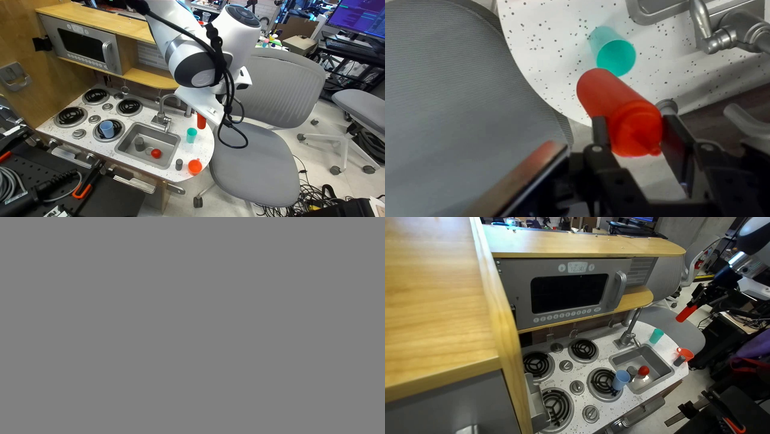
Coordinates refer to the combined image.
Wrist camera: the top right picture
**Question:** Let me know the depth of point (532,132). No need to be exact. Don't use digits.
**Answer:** Fifty-seven centimetres.

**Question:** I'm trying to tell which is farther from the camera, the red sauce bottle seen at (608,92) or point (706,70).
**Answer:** Point (706,70).

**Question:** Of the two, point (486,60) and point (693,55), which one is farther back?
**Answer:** Point (486,60).

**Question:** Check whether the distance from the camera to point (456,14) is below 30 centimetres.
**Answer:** No.

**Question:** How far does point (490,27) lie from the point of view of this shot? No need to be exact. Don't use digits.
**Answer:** Forty-five centimetres.

